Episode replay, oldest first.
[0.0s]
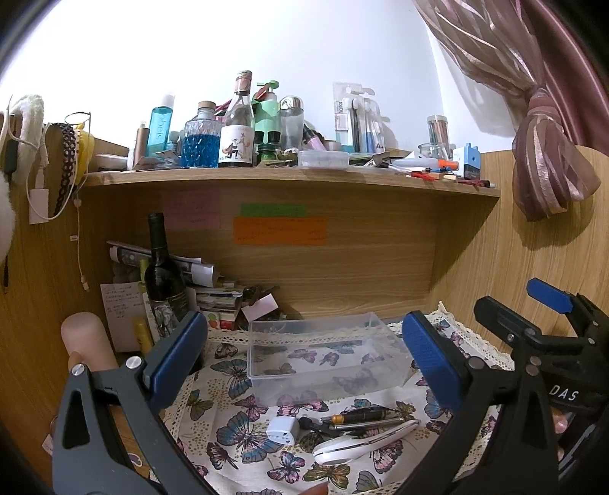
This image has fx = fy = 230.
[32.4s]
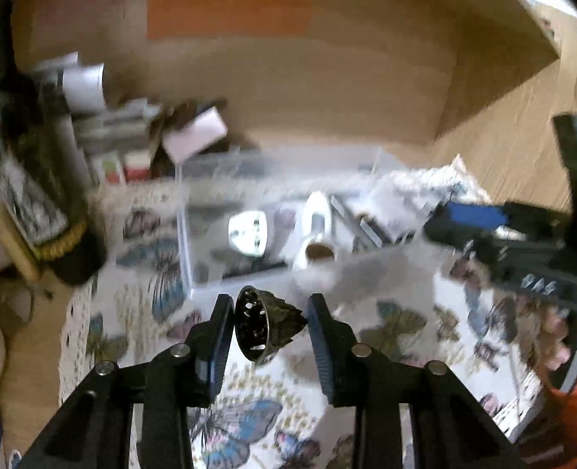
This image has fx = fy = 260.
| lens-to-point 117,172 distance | 216 mm. |
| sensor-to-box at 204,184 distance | 269 mm. |
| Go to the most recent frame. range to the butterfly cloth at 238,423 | 141 mm. |
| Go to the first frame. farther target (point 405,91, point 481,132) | Point 405,91. |
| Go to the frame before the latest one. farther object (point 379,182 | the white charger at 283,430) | Point 379,182. |
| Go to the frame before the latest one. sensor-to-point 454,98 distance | 466 mm. |
